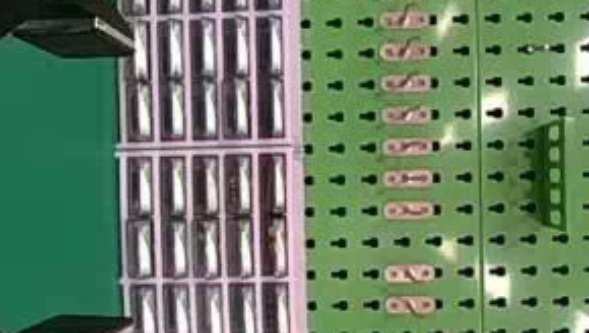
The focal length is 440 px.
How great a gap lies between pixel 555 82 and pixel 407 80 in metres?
0.237

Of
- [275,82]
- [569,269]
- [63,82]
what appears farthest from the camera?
[569,269]

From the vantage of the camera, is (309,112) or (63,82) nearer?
(63,82)

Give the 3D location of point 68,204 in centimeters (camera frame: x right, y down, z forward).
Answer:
(-23.8, 4.0, 48.2)

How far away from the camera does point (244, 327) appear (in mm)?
550

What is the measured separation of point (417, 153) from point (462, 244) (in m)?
0.160

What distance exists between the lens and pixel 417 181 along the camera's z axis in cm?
67.0

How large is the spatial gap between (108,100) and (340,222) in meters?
0.365

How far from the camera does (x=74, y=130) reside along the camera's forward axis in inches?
19.50

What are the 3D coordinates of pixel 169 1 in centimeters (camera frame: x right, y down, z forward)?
(-15.5, -20.7, 57.3)

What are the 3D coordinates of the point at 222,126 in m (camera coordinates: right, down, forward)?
(-0.088, -0.049, 0.560)

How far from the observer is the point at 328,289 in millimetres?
685

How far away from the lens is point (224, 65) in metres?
0.562

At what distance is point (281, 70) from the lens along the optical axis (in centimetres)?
55.1

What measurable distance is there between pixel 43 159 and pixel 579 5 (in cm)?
75.9

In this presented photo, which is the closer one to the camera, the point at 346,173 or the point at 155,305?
the point at 155,305

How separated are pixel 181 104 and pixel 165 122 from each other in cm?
3.2

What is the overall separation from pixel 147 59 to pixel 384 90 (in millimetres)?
345

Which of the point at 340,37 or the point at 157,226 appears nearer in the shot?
the point at 157,226

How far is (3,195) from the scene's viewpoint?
0.401 meters

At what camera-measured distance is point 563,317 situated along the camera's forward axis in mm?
638

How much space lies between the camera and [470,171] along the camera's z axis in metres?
0.665

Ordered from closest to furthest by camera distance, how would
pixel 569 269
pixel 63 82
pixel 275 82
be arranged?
1. pixel 63 82
2. pixel 275 82
3. pixel 569 269
